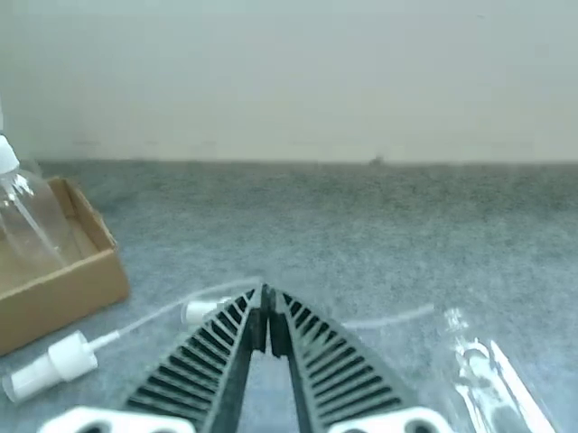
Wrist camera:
Which of these is closer to the viewer: the spot at (508,247) or the spot at (344,403)?
the spot at (344,403)
Need depth of the spot at (526,305) from the camera.
255 mm
Along the viewing direction, how far away is the spot at (247,342)?
108 mm
If I'm looking through this camera, how far away is the spot at (258,112)?
427 mm
how far apart the spot at (258,112) and the spot at (482,136)
227 mm
Which is more close to camera, the spot at (482,136) or the spot at (258,369)?
the spot at (258,369)
How far would I have to move to get from the spot at (247,342) to the spot at (508,247) in a straight line?
257 mm
